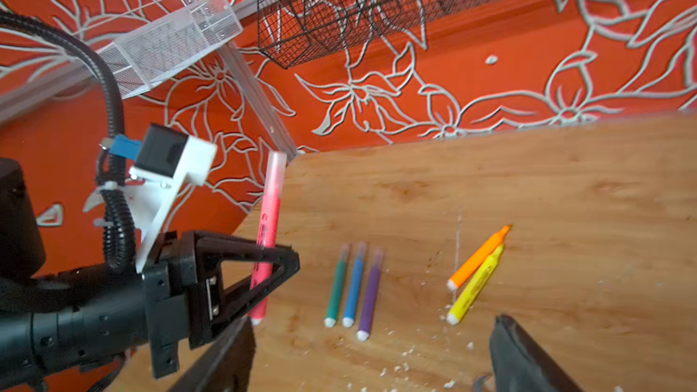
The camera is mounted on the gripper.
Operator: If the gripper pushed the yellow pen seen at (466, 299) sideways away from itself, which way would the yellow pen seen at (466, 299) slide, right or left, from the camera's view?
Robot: right
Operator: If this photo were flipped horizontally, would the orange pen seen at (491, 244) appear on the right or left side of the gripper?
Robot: left
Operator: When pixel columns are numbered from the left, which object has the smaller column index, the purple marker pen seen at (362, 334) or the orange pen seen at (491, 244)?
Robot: the purple marker pen
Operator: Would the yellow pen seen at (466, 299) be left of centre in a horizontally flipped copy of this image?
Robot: yes
